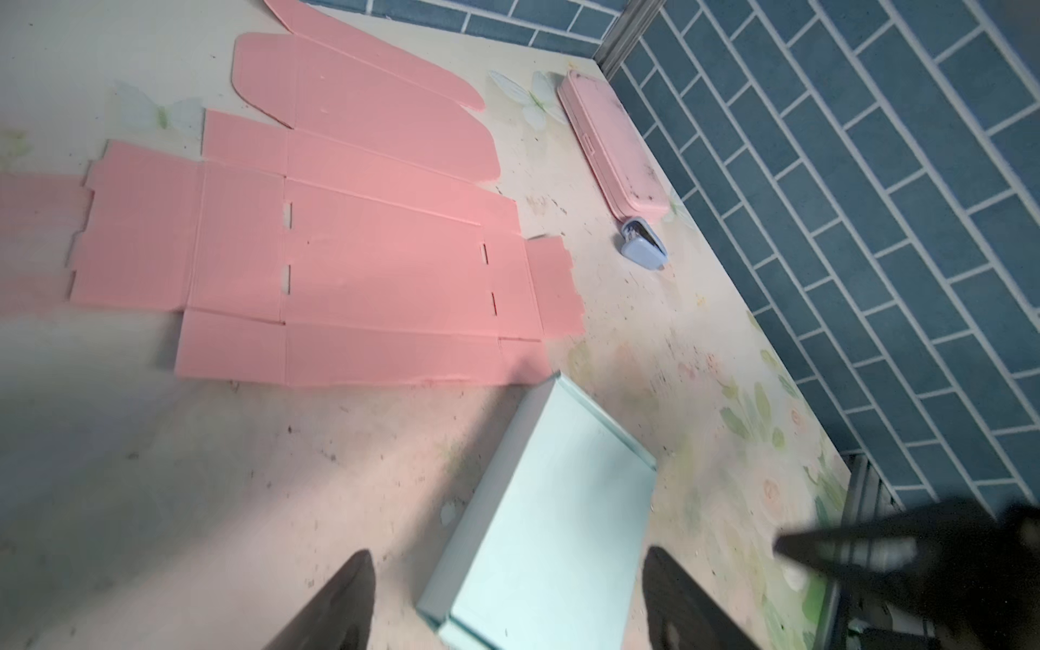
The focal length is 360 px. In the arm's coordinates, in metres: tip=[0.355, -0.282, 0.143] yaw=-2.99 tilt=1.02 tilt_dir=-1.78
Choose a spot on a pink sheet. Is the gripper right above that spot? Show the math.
Pink sheet: pixel (365, 242)
Spot straight below the gripper: (377, 558)
Error right in the image ≈ -0.037 m
Error up in the image ≈ 0.189 m
Image right, in the arm's axes = (cos(yaw), sin(yaw)) = (cos(-2.99), sin(-2.99)) = (-0.989, -0.151)
Image up, in the arm's axes = (-sin(yaw), cos(yaw)) = (0.151, -0.989)
Move = error right × image right + error up × image up = -0.037 × (-0.989, -0.151) + 0.189 × (0.151, -0.989) = (0.065, -0.181) m
Goal = tip + move = (0.355, -0.282) + (0.065, -0.181) = (0.420, -0.463) m
Distance to move = √(0.065² + (-0.181)²) = 0.192 m
Lined up (within 0.02 m)? 0.192 ≥ 0.02, so no
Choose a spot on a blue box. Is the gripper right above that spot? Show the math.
Blue box: pixel (550, 518)
Spot straight below the gripper: (377, 558)
Error right in the image ≈ 0.085 m
Error up in the image ≈ 0.018 m
Image right, in the arm's axes = (cos(yaw), sin(yaw)) = (cos(-2.99), sin(-2.99)) = (-0.989, -0.151)
Image up, in the arm's axes = (-sin(yaw), cos(yaw)) = (0.151, -0.989)
Move = error right × image right + error up × image up = 0.085 × (-0.989, -0.151) + 0.018 × (0.151, -0.989) = (-0.081, -0.031) m
Goal = tip + move = (0.355, -0.282) + (-0.081, -0.031) = (0.274, -0.313) m
Distance to move = √((-0.081)² + (-0.031)²) = 0.087 m
Lined up (within 0.02 m)? 0.087 ≥ 0.02, so no
